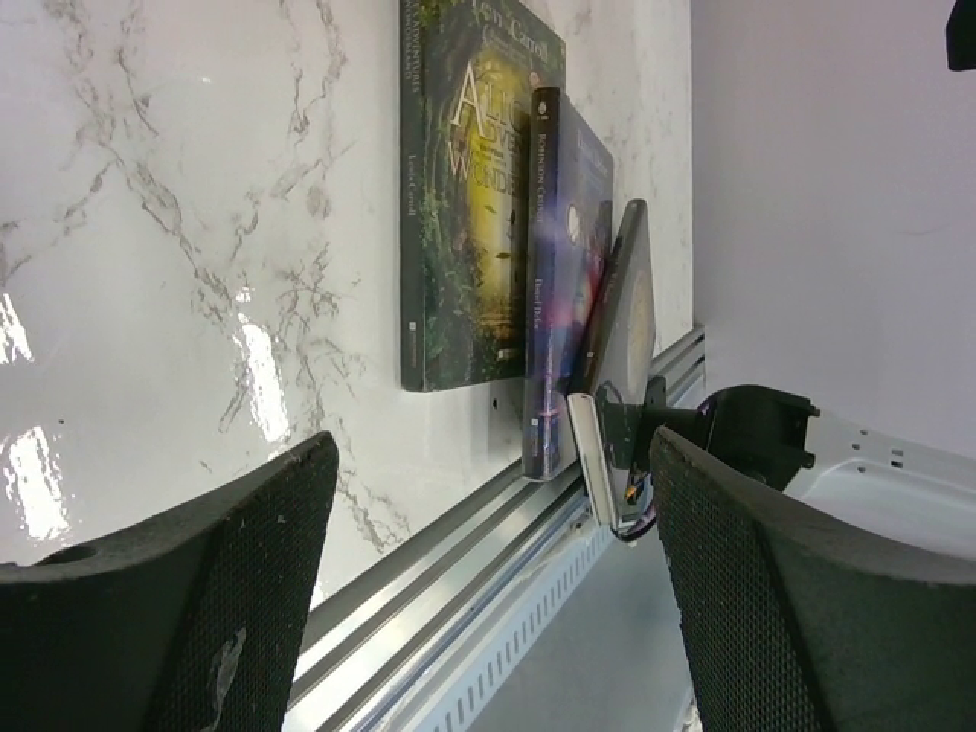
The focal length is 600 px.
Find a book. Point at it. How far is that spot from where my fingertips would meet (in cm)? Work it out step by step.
Where the fingertips would meet: pixel (489, 443), depth ≈ 14.9 cm
Book: pixel (571, 191), depth ≈ 34.2 cm
Forward = object depth - fingertip depth = 34.2 - 14.9 = 19.3 cm
Right of the fingertips ≈ 4.5 cm
Down from the fingertips ≈ -12.0 cm
Total distance = sqrt(forward^2 + right^2 + down^2) = sqrt(19.3^2 + 4.5^2 + (-12.0)^2) = 23.2 cm
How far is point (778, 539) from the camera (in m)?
0.082
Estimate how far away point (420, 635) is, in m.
0.318
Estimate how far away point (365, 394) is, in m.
0.274
